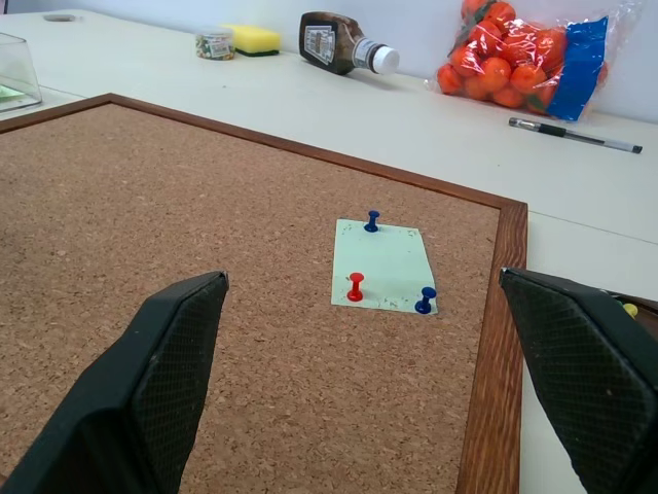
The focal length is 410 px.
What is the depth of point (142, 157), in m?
0.288
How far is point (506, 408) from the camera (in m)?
0.146
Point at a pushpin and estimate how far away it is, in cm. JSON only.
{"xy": [424, 306], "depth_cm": 18.6}
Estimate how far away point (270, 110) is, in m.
0.444
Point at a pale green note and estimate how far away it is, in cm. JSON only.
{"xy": [389, 256], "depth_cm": 21.9}
